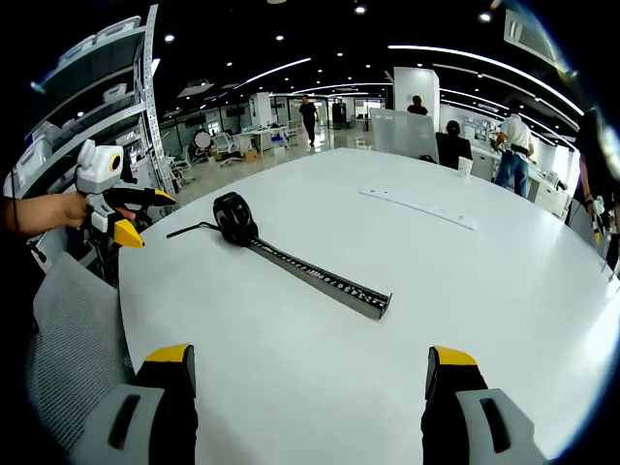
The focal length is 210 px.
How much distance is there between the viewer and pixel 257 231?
347mm

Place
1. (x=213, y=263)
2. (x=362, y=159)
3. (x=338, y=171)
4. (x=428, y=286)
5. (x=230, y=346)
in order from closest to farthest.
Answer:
(x=230, y=346) → (x=428, y=286) → (x=213, y=263) → (x=338, y=171) → (x=362, y=159)

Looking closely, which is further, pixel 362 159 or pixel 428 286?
pixel 362 159

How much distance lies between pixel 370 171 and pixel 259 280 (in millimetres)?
515

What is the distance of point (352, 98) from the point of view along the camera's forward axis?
4.762 m

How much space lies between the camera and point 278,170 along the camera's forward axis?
718mm

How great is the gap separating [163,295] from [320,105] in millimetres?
6415

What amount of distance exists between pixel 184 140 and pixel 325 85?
14.717ft

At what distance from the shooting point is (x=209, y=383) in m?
0.150

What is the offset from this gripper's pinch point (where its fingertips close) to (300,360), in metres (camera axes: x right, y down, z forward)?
(-0.014, 0.044, 0.046)

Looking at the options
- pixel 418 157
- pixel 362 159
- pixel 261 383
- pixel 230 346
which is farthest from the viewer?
pixel 418 157

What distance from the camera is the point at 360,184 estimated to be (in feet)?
1.673

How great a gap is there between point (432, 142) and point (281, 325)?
53.77 inches

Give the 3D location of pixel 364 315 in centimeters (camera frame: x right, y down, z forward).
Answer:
(5.7, 7.2, 20.5)

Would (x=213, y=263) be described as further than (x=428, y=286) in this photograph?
Yes

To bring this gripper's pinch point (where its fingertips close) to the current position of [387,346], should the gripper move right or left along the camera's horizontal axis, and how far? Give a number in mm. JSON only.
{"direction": "right", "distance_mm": 70}

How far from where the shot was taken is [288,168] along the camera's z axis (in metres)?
0.742

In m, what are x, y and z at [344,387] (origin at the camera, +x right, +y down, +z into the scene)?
(0.028, 0.121, 0.146)

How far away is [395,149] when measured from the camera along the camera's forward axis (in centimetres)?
108.3

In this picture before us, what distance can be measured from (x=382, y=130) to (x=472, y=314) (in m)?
1.239

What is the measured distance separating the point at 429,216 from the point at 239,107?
6785 mm

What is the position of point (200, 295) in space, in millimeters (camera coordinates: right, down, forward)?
(-151, 65, 244)

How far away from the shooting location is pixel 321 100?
491.7cm

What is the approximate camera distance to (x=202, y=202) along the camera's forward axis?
1.828ft

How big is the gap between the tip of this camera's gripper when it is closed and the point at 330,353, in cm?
6.4

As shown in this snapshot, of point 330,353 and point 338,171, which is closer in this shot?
point 330,353

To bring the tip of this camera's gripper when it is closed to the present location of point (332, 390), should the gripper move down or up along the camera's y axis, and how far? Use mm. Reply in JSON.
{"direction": "down", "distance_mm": 61}
